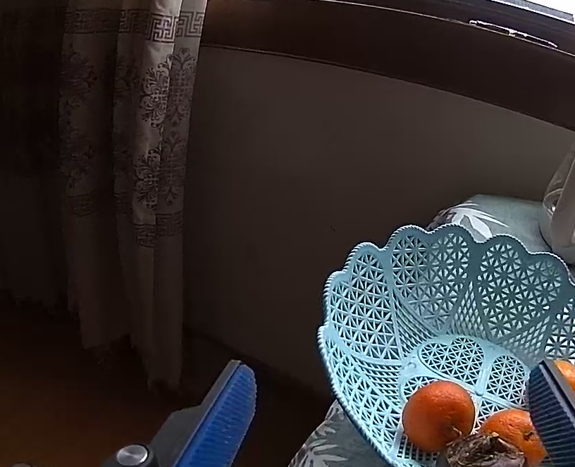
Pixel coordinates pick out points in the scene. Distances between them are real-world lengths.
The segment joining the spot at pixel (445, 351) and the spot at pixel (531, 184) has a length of 46 cm.
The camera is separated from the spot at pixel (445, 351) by 27 cm.
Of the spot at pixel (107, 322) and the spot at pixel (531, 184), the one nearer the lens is the spot at pixel (531, 184).
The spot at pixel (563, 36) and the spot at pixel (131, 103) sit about 80 cm from each other.
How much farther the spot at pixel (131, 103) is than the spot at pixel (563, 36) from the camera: 20 cm.
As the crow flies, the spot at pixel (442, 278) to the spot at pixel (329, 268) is 57 cm.
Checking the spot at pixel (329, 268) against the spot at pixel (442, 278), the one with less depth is the spot at pixel (442, 278).
